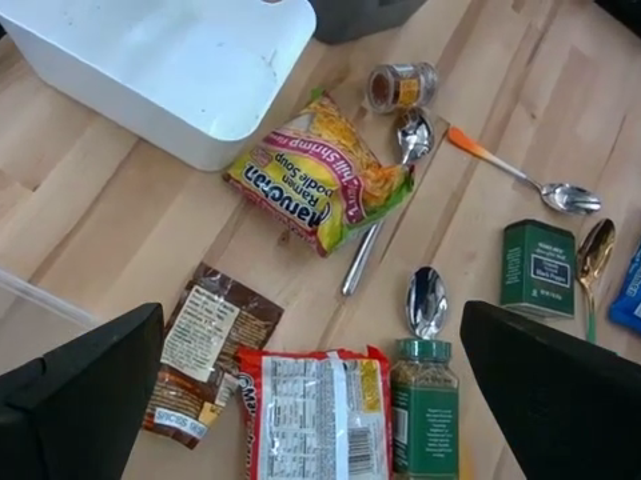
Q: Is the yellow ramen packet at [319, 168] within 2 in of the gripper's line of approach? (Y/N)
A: Y.
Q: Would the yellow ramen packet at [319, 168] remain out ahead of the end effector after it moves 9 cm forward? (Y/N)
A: Y.
